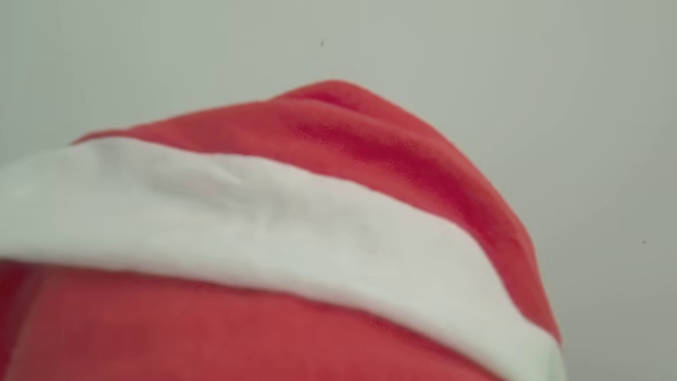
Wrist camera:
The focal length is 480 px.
(1) Length of the straight line joining pixel (637, 202) and pixel (265, 51)? In centimeters, please. Answer in JSON.
Solution: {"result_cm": 55}
(2) How much distance separates the camera from pixel (582, 74)? In centimeters, please. Answer in JSON.
Solution: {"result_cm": 65}
(3) Could you estimate how far pixel (588, 22) is from the camera? In centimeters, please. Answer in JSON.
Solution: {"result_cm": 63}
(4) Please report the distance between the lens and pixel (133, 79). In centimeters, please. Answer in JSON.
Solution: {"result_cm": 62}
(5) distance camera pixel (637, 202)
In centimeters, please. Answer in JSON.
Solution: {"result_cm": 70}
(6) Find the distance between pixel (657, 76) and the camera. In centimeters, please. Answer in JSON.
Solution: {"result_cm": 65}
(7) What's the depth to pixel (561, 177)? In centimeters, please. Answer in JSON.
Solution: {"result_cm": 69}
